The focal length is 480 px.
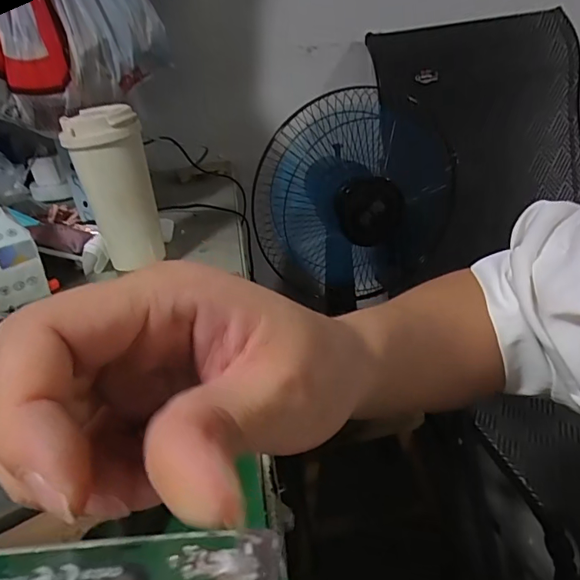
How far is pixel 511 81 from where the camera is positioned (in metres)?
1.019

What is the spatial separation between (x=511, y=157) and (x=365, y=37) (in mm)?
423

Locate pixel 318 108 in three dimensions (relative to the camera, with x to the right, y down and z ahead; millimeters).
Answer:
(40, -256, 671)

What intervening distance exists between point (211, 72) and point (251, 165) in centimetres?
30.9

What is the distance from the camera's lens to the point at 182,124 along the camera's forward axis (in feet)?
4.909

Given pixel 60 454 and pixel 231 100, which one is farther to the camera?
pixel 231 100

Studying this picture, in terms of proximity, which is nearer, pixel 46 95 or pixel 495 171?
pixel 46 95

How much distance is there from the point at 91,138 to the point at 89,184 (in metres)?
0.053

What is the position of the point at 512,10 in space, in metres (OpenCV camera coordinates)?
(0.503, -0.632, 1.073)

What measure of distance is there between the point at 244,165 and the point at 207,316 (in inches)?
58.90

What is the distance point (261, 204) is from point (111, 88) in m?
0.254

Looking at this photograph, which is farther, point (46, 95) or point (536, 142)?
point (536, 142)

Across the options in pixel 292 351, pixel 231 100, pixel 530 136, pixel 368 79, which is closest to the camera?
pixel 292 351

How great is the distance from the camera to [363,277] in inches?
32.53

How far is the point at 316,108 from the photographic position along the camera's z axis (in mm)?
670

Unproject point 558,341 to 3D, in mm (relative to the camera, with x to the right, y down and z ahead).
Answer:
(143, 28, 254)

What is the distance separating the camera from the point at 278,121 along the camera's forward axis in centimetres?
140.6

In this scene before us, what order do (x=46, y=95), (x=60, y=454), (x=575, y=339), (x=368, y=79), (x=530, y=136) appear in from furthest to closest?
(x=368, y=79)
(x=530, y=136)
(x=46, y=95)
(x=575, y=339)
(x=60, y=454)

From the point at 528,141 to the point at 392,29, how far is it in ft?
1.278

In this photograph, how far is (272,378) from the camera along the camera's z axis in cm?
12.7

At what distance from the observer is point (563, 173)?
1.092 metres

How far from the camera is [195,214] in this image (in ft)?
2.545

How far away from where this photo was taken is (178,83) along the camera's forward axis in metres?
1.379
